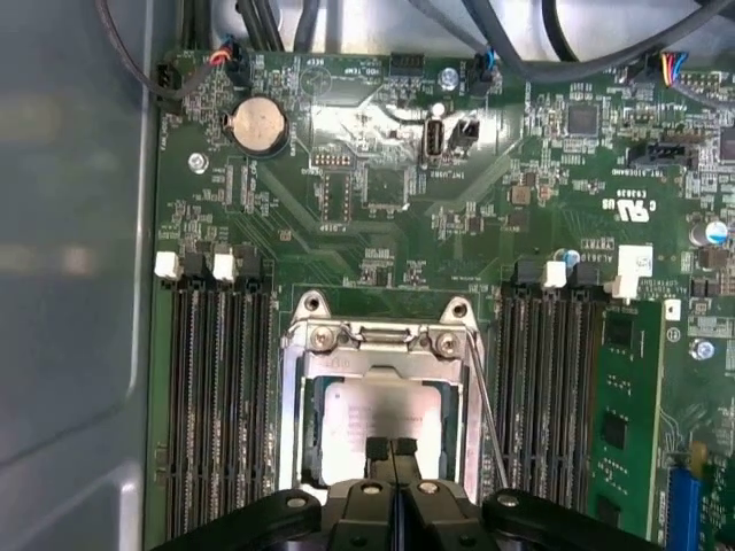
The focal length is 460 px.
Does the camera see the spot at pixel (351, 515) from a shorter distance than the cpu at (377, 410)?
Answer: yes
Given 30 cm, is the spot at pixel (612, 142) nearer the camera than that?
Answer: yes
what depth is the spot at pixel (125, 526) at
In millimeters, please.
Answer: The camera is 171 mm from the spot at pixel (125, 526).
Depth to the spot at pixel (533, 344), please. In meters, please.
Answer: Approximately 0.170 m.
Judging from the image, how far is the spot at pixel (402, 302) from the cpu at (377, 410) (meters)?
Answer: Roughly 0.041 m.
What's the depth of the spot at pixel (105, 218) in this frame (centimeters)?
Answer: 14.8 cm or so.
